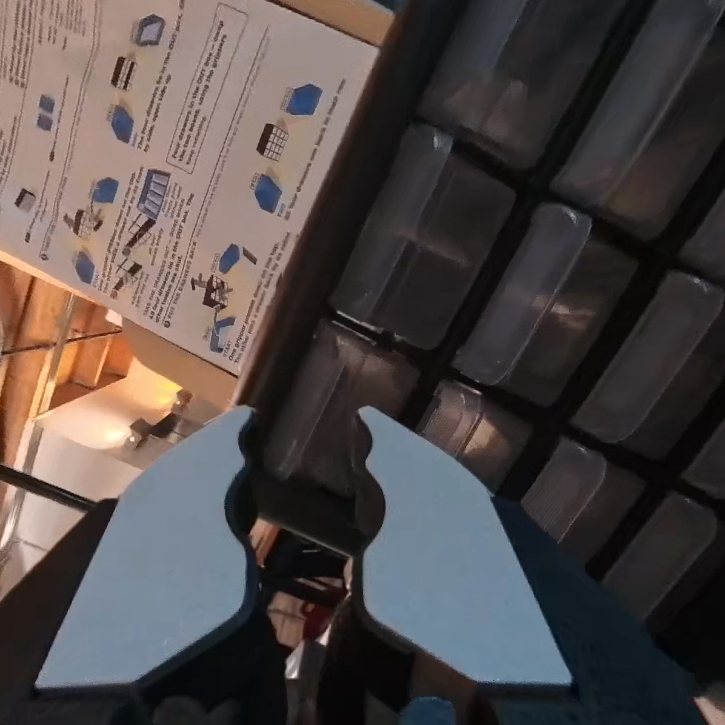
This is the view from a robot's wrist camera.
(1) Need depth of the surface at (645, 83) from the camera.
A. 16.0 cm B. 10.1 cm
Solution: A
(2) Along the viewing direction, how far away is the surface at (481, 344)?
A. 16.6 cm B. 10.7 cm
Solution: A
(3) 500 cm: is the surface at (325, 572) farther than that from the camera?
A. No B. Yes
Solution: A
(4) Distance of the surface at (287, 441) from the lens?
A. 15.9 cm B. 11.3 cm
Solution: A
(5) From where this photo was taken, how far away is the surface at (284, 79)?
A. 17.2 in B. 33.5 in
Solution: A
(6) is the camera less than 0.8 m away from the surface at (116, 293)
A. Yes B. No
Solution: A
